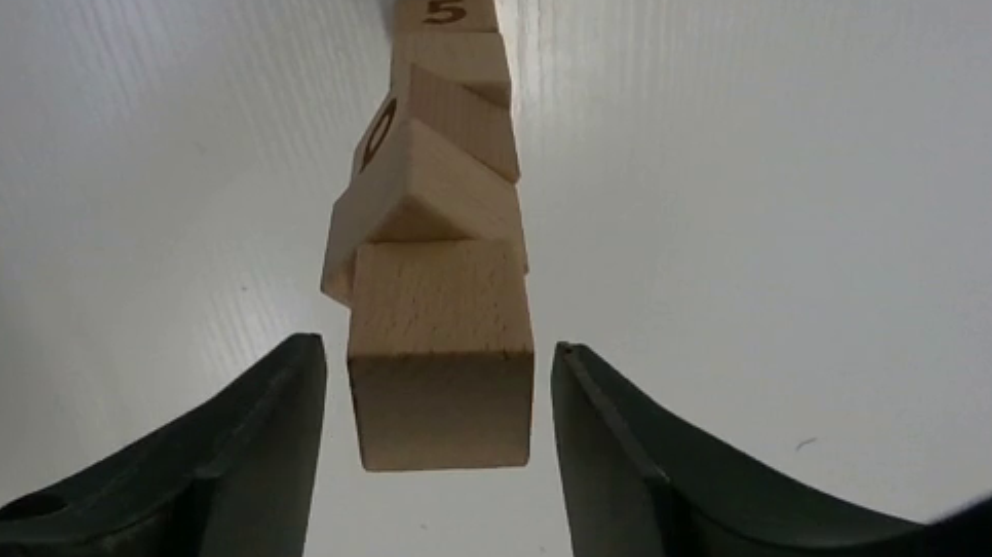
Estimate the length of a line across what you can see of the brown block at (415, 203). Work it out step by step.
Actual size ≈ 3.9 cm
Opposite edges: (332, 220), (511, 185)
Size in the image = sqrt((511 - 332)^2 + (220 - 185)^2) = 182 px
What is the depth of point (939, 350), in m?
0.342
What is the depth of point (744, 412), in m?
0.365
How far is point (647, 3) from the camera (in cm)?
24.5
